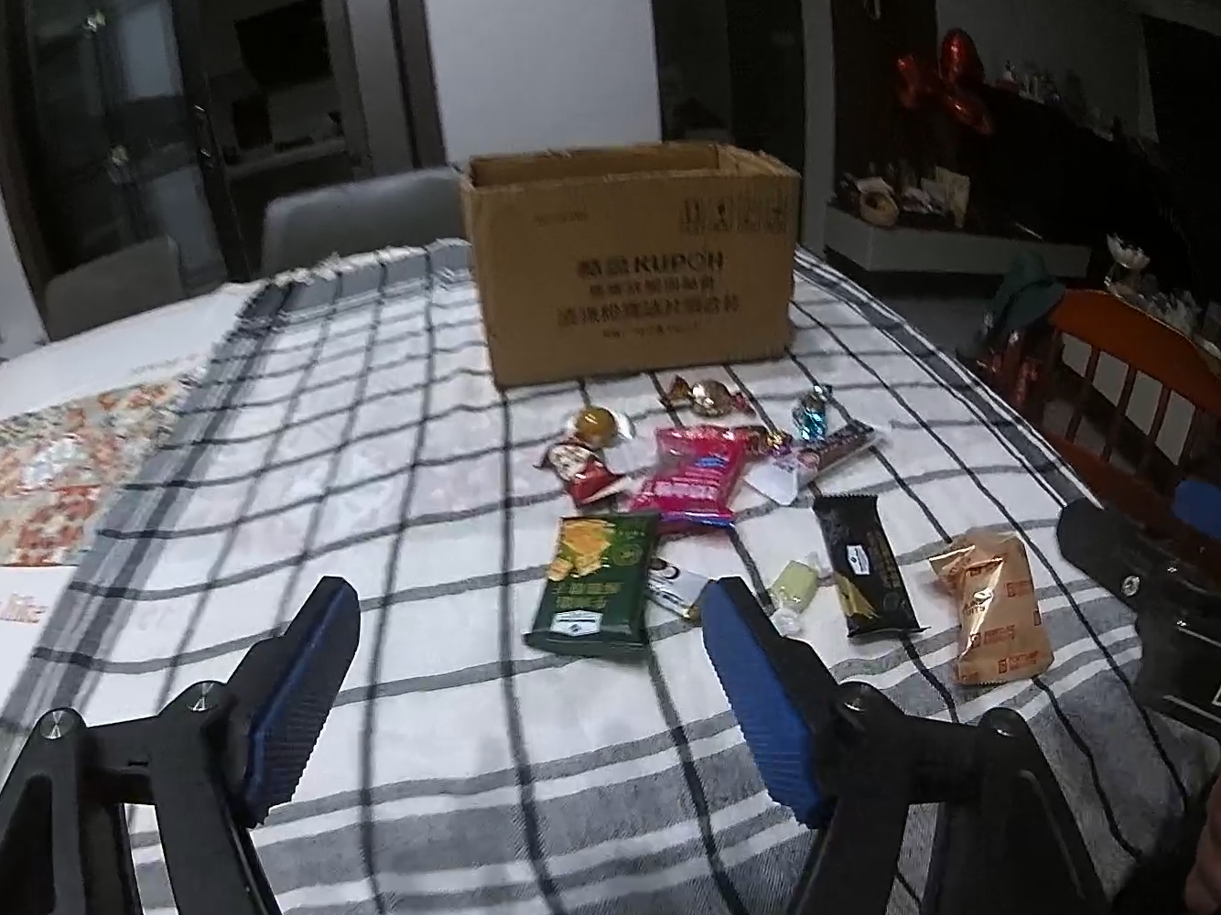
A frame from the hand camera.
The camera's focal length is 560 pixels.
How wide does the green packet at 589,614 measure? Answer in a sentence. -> I'd say 45 mm.
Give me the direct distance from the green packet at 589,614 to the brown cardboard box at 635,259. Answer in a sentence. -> It's about 238 mm.
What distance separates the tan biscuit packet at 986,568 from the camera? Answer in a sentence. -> It's roughly 188 mm from the lens.
